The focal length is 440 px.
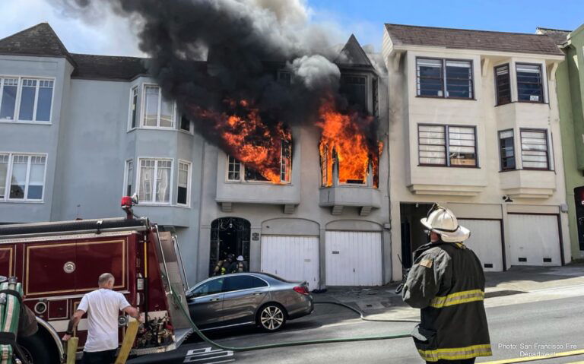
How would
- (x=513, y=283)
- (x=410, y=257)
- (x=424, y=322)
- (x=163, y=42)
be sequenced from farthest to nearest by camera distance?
(x=410, y=257)
(x=163, y=42)
(x=513, y=283)
(x=424, y=322)

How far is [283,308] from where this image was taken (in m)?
10.2

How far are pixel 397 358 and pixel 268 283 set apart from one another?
14.1ft

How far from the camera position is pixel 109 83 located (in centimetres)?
1783

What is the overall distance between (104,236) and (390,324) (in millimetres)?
6143

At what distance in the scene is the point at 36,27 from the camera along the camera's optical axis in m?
18.2

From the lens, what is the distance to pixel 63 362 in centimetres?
638

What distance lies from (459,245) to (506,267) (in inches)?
655

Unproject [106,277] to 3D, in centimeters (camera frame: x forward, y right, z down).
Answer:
(570, -238, 123)

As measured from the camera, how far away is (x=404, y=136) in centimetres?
1875

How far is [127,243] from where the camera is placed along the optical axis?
23.1 ft

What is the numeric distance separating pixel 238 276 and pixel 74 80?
1209cm

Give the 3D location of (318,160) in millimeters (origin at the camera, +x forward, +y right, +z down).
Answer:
(18141, 1102, -869)

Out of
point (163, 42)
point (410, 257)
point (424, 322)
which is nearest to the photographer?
point (424, 322)

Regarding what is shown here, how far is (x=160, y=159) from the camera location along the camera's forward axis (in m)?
16.7

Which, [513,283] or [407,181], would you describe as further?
[407,181]

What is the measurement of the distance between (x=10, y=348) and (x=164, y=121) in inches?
541

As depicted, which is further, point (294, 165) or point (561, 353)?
point (294, 165)

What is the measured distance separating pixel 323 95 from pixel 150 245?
1147 cm

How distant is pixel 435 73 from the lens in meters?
18.8

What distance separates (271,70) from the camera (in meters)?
18.0

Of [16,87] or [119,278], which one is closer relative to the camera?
[119,278]

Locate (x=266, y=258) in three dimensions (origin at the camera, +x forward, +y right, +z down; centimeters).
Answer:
(1733, -99, 300)
